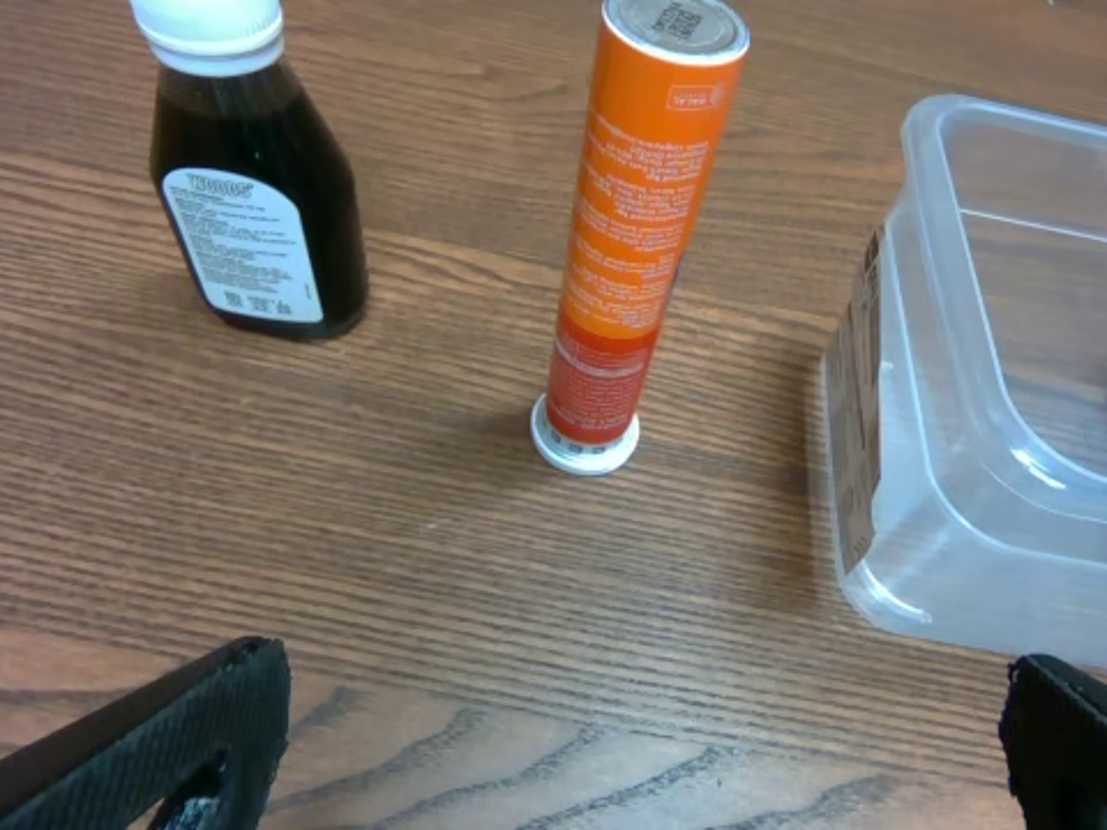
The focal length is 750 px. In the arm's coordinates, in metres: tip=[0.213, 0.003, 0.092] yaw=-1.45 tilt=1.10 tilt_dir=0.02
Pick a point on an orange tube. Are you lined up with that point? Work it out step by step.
Orange tube: at (642, 231)
Going straight down, the gripper lands at: (554, 812)
Offset right in the image ≈ 0.001 m
Offset up in the image ≈ 0.095 m
Image right, in the arm's axes = (cos(yaw), sin(yaw)) = (cos(-1.45), sin(-1.45)) = (0.121, -0.993)
Image up, in the arm's axes = (-sin(yaw), cos(yaw)) = (0.993, 0.121)
Move = offset right × image right + offset up × image up = 0.001 × (0.121, -0.993) + 0.095 × (0.993, 0.121) = (0.094, 0.011) m
New position = tip + move = (0.213, 0.003) + (0.094, 0.011) = (0.307, 0.014) m
Distance to move = √(0.094² + 0.011²) = 0.095 m
Lined up (within 0.02 m)? 0.095 ≥ 0.02, so no
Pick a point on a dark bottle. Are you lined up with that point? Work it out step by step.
Dark bottle: at (250, 187)
Going straight down, the gripper lands at: (554, 812)
Offset right in the image ≈ -0.095 m
Offset up in the image ≈ 0.131 m
Image right, in the arm's axes = (cos(yaw), sin(yaw)) = (cos(-1.45), sin(-1.45)) = (0.121, -0.993)
Image up, in the arm's axes = (-sin(yaw), cos(yaw)) = (0.993, 0.121)
Move = offset right × image right + offset up × image up = -0.095 × (0.121, -0.993) + 0.131 × (0.993, 0.121) = (0.119, 0.110) m
New position = tip + move = (0.213, 0.003) + (0.119, 0.110) = (0.332, 0.113) m
Distance to move = √(0.119² + 0.110²) = 0.162 m
Lined up (within 0.02 m)? 0.162 ≥ 0.02, so no
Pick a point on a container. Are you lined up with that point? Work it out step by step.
Container: at (944, 531)
Going straight down, the gripper lands at: (554, 812)
Offset right in the image ≈ 0.080 m
Offset up in the image ≈ 0.051 m
Image right, in the arm's axes = (cos(yaw), sin(yaw)) = (cos(-1.45), sin(-1.45)) = (0.121, -0.993)
Image up, in the arm's axes = (-sin(yaw), cos(yaw)) = (0.993, 0.121)
Move = offset right × image right + offset up × image up = 0.080 × (0.121, -0.993) + 0.051 × (0.993, 0.121) = (0.060, -0.073) m
New position = tip + move = (0.213, 0.003) + (0.060, -0.073) = (0.273, -0.070) m
Distance to move = √(0.060² + (-0.073)²) = 0.094 m
Lined up (within 0.02 m)? 0.094 ≥ 0.02, so no
